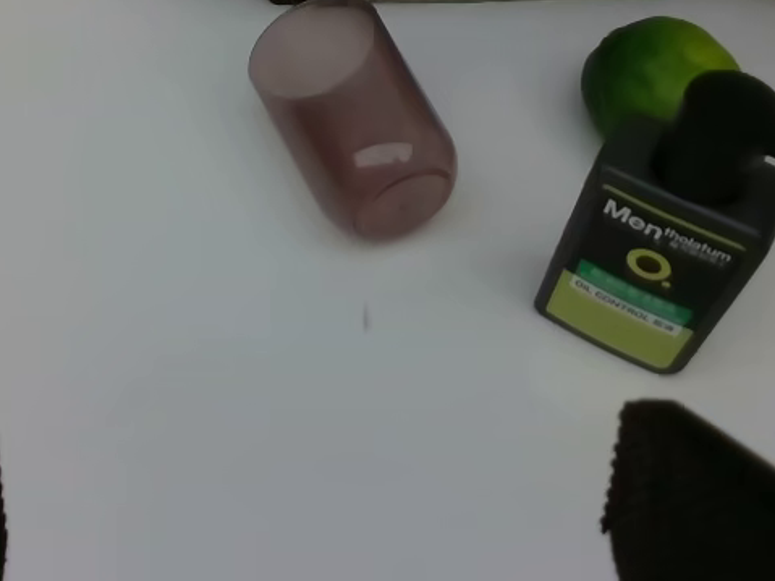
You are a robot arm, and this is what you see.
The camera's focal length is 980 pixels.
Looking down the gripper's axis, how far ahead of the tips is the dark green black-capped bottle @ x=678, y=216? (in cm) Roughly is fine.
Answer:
Estimated 20 centimeters.
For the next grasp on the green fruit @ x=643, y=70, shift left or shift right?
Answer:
Right for the green fruit @ x=643, y=70.
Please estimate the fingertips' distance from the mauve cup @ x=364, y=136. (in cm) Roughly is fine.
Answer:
The fingertips are 29 centimeters from the mauve cup @ x=364, y=136.
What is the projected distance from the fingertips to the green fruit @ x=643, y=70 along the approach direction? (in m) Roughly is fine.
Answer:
About 0.33 meters.
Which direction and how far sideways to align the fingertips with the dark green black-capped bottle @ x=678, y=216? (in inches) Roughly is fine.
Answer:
Maybe 5 inches right.
